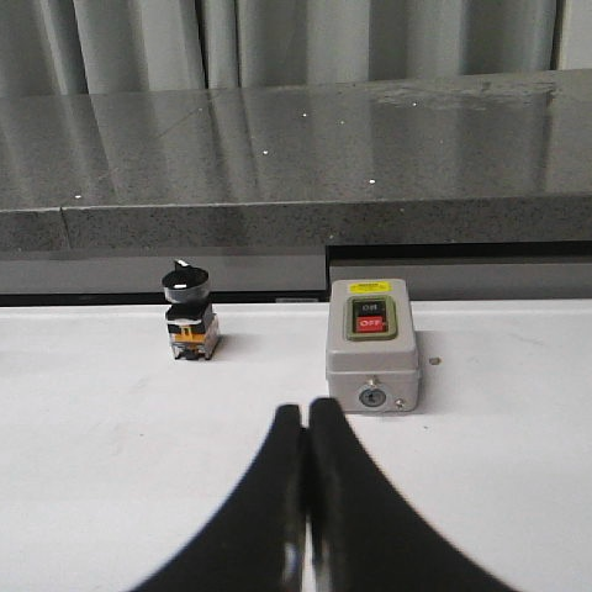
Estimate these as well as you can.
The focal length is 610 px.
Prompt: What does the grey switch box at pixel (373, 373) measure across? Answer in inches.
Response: 2.2

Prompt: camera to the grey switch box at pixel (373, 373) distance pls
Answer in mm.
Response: 380

